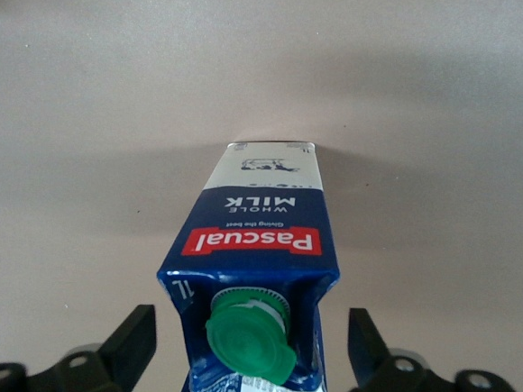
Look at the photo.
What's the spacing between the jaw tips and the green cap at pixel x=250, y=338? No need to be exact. 4 centimetres
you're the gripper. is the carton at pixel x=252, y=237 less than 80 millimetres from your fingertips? Yep
